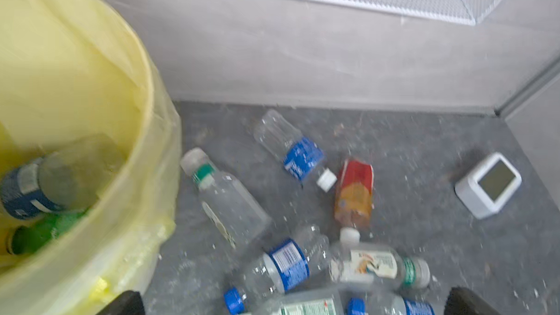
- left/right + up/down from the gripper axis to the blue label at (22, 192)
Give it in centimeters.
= left: 30.3 / down: 12.5
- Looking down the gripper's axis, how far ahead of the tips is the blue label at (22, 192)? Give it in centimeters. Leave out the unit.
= 22.4
